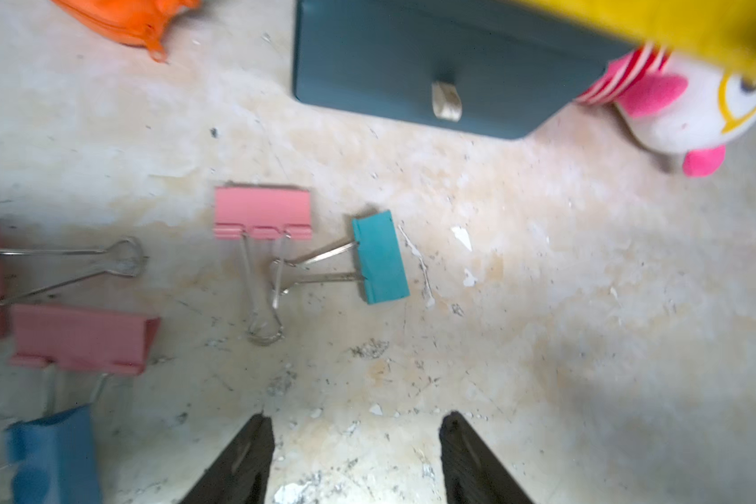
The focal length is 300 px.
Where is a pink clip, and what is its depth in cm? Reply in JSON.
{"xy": [88, 340], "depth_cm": 13.3}
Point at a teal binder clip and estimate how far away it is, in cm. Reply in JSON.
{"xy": [380, 258], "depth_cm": 18.0}
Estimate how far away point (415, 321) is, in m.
0.192
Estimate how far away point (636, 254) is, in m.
0.264
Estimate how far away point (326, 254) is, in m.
0.185
